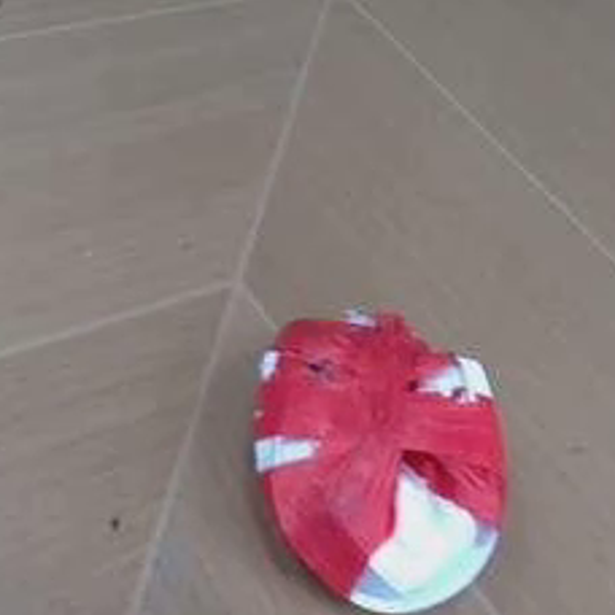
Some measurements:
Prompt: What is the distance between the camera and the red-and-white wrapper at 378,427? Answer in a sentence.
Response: The distance between the lens and the red-and-white wrapper at 378,427 is 272 mm.

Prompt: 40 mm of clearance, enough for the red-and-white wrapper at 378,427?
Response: no

